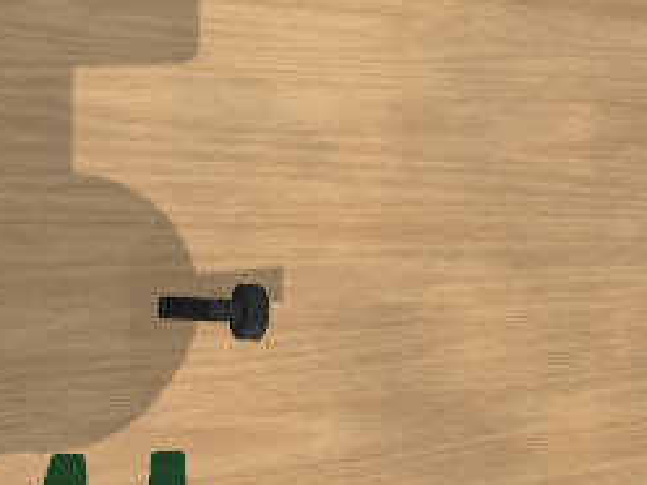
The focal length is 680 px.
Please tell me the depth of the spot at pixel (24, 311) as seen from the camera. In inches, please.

8.2

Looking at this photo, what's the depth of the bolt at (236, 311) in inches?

8.9

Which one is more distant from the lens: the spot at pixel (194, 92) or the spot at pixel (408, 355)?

spot at pixel (408, 355)

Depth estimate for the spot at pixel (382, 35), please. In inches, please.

9.8

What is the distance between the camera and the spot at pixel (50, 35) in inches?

7.8

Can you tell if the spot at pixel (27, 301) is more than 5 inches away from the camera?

Yes

